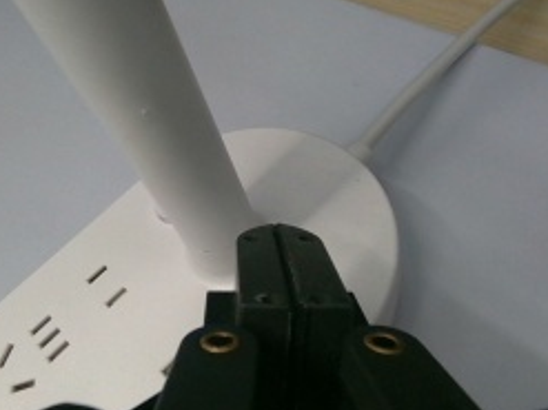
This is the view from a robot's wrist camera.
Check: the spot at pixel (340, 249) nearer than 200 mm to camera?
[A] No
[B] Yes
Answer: [B]
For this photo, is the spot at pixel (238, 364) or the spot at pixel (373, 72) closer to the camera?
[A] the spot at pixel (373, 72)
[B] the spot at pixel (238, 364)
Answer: [B]
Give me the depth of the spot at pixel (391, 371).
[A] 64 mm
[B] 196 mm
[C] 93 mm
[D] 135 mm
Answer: [A]
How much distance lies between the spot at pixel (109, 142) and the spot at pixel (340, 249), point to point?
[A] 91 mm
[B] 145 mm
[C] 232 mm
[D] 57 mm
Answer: [B]
